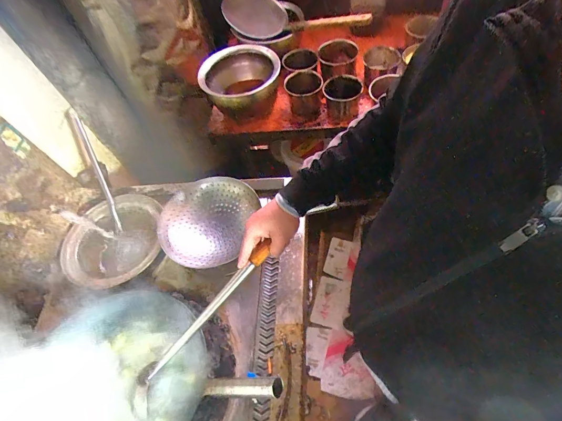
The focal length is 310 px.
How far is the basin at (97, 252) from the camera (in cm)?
91.3
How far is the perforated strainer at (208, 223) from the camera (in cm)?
92.9
